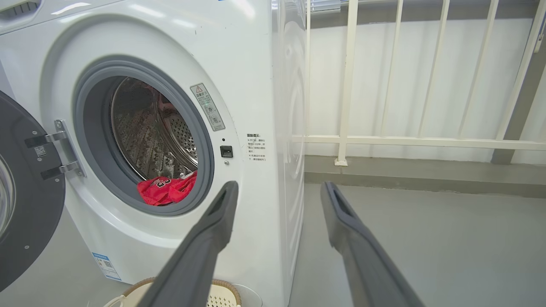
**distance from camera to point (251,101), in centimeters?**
31.9 cm

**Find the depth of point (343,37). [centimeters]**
111.4 cm

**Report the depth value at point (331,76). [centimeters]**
120.1 cm

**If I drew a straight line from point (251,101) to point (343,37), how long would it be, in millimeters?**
1083 mm

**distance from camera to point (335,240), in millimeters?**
88 mm

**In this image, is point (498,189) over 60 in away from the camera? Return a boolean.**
false

